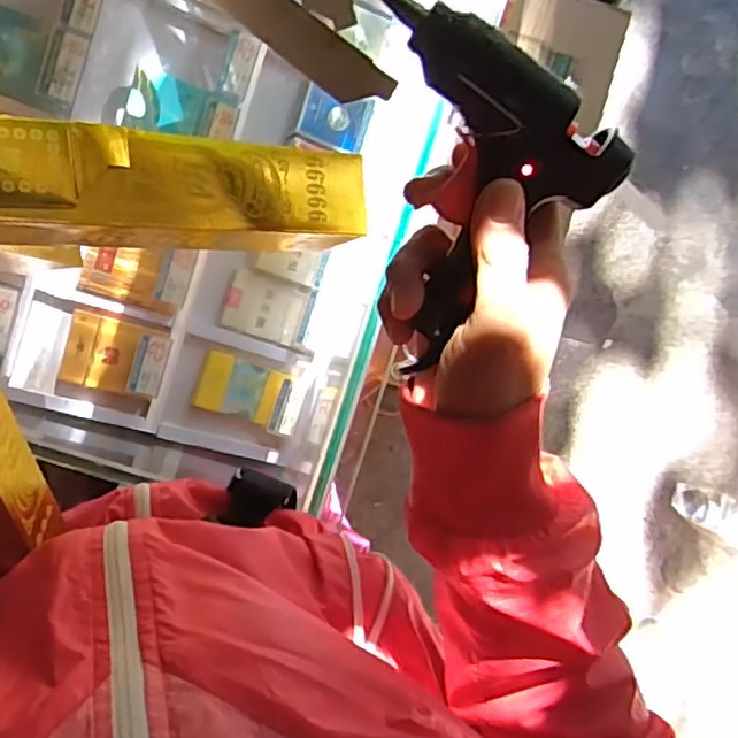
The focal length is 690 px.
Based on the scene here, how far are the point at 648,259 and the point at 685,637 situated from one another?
758 mm

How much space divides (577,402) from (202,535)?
1.108 metres

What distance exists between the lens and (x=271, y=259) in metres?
0.644

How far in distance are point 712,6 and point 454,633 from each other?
138.4 cm

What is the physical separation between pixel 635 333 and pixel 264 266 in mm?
905

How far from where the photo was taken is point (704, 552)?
1.361 metres

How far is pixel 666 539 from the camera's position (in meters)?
1.365

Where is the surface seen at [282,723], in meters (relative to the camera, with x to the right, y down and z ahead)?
(-0.028, 0.110, 0.211)

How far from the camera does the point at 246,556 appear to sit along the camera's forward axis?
35.2 cm

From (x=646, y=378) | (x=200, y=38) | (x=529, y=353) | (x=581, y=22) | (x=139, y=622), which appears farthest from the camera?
(x=646, y=378)

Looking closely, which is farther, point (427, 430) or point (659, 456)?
point (659, 456)

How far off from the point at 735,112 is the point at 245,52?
1103 mm

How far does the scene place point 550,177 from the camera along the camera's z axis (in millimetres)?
298

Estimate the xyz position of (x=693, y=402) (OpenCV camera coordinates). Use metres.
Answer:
(0.558, 0.062, 1.364)

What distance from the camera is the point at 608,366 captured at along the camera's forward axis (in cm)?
136.4

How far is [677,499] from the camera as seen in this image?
1.362 m

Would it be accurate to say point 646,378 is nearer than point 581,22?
No

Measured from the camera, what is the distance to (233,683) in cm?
22.3

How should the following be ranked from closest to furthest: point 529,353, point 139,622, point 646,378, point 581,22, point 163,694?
point 163,694, point 139,622, point 529,353, point 581,22, point 646,378

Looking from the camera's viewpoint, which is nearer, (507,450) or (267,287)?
(507,450)

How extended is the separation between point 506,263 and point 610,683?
20.8cm

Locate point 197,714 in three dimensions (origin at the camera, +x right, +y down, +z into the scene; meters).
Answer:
(-0.056, 0.111, 0.213)

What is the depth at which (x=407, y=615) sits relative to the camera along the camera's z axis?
404mm
